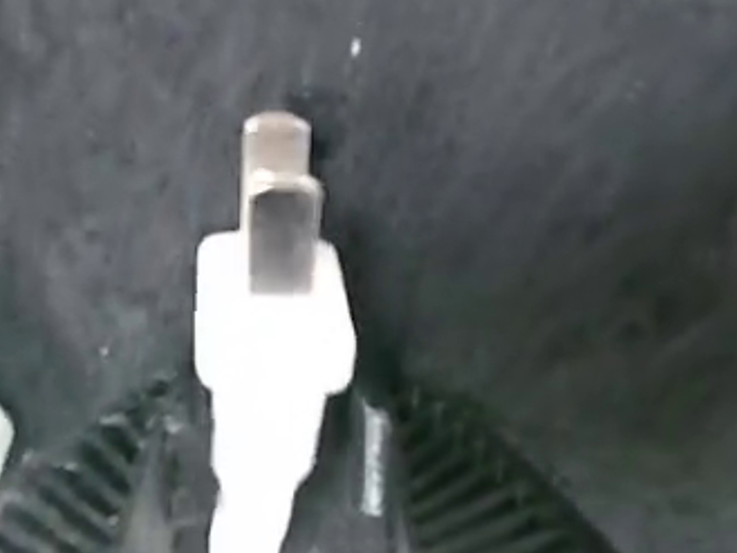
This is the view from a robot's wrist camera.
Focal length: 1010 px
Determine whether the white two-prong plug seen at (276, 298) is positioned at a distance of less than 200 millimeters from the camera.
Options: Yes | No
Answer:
Yes
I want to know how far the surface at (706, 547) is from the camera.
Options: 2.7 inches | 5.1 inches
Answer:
5.1 inches
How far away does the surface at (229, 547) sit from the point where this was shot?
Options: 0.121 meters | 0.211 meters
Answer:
0.121 meters
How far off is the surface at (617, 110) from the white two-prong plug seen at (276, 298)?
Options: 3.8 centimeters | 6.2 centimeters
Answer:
3.8 centimeters
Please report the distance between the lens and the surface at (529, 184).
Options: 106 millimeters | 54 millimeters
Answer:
106 millimeters
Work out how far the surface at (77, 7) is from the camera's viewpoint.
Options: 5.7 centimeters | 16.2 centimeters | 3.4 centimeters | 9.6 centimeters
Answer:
9.6 centimeters
